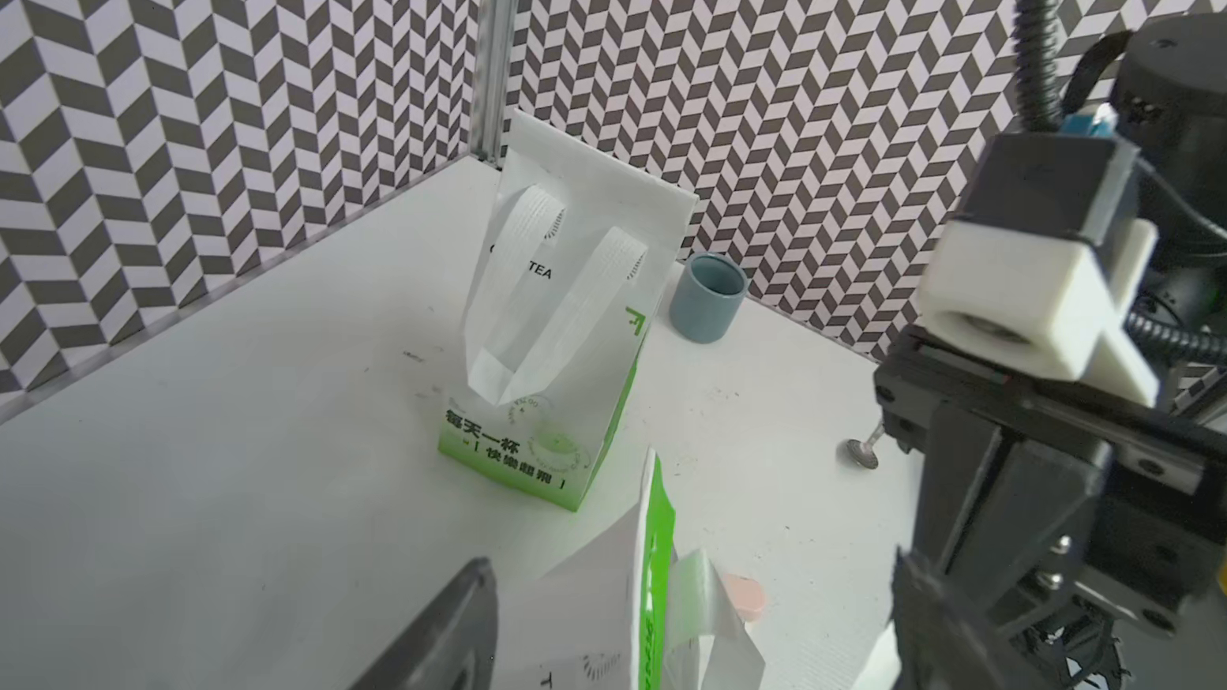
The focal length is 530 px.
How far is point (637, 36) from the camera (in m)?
0.66
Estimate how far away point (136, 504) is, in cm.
33.5
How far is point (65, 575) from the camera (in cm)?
30.2
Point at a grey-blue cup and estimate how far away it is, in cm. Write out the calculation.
Location: (712, 284)
Edge pixels: (686, 337), (726, 257)
Apparent size = √((726 − 686)² + (337 − 257)²) = 89 px
Real size ≈ 10.0 cm
Distance from the camera = focal length × real size ÷ apparent size = 530 × 10.0 ÷ 89 = 59.6 cm
